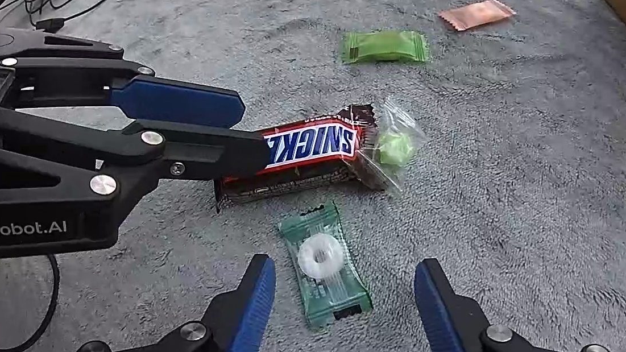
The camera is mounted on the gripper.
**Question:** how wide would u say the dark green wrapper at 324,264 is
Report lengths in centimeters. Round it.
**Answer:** About 2 cm across.

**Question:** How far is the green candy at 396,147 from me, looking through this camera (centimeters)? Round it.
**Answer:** The green candy at 396,147 sits about 15 cm away.

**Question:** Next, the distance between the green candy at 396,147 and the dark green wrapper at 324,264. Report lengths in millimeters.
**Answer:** Roughly 56 mm in a straight line.

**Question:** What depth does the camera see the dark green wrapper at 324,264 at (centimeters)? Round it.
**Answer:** That's 13 cm.

